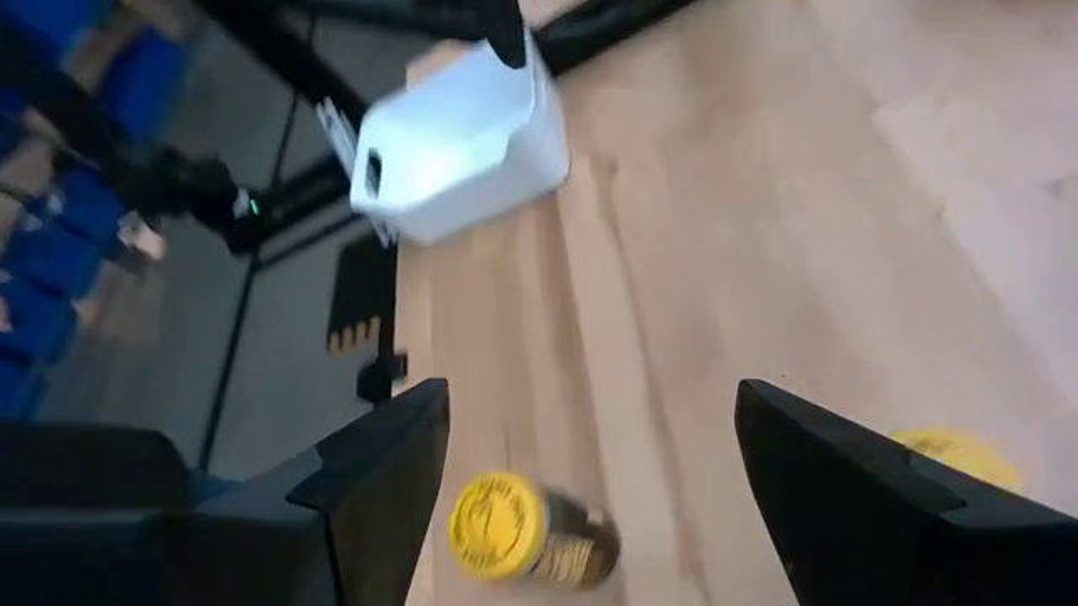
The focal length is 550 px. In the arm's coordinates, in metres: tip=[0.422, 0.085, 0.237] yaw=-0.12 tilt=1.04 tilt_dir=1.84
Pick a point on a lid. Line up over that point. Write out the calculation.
Lid: at (499, 510)
Going straight down, the gripper lands at: (811, 550)
Error right in the picture ≈ -0.113 m
Error up in the picture ≈ 0.013 m
Picture right, in the arm's axes = (cos(yaw), sin(yaw)) = (cos(-0.12), sin(-0.12)) = (0.993, -0.120)
Picture up, in the arm's axes = (-sin(yaw), cos(yaw)) = (0.120, 0.993)
Move = error right · picture right + error up · picture up = -0.113 · (0.993, -0.120) + 0.013 · (0.120, 0.993) = (-0.111, 0.026) m
Target = tip + move = (0.422, 0.085) + (-0.111, 0.026) = (0.311, 0.111) m
Length of the move = √((-0.111)² + 0.026²) = 0.114 m
Lined up already (within 0.02 m)? 0.114 ≥ 0.02, so no
